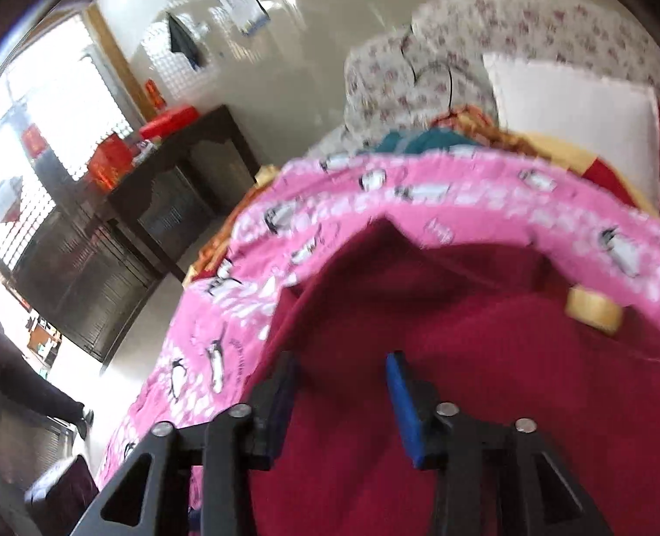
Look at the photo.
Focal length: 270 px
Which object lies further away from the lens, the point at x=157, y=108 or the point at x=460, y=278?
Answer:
point at x=157, y=108
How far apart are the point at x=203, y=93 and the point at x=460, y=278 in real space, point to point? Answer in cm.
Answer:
176
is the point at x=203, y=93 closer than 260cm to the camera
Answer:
Yes.
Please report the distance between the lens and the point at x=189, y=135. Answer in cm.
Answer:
116
